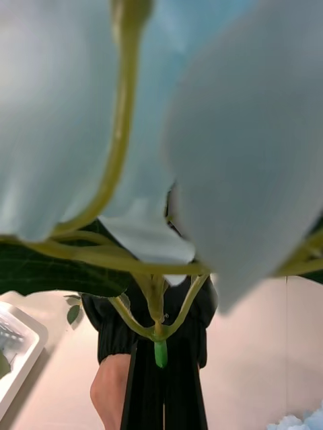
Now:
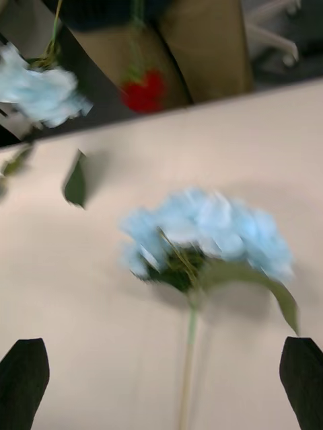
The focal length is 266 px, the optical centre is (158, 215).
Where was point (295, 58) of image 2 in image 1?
out of view
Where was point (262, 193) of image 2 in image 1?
out of view
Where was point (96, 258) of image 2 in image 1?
out of view
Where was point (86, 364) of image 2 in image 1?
out of view
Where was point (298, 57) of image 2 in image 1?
out of view
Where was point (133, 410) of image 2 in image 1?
out of view
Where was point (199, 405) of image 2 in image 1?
out of view
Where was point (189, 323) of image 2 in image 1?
out of view
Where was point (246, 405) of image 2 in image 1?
out of view
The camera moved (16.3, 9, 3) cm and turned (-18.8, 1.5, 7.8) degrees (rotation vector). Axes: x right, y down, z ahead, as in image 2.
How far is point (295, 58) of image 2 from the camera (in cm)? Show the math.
Same point in image 1: out of view, so can't triangulate
Depth ≈ 119.7 cm
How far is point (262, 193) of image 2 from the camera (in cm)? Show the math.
Same point in image 1: out of view, so can't triangulate
Depth ≈ 32.3 cm
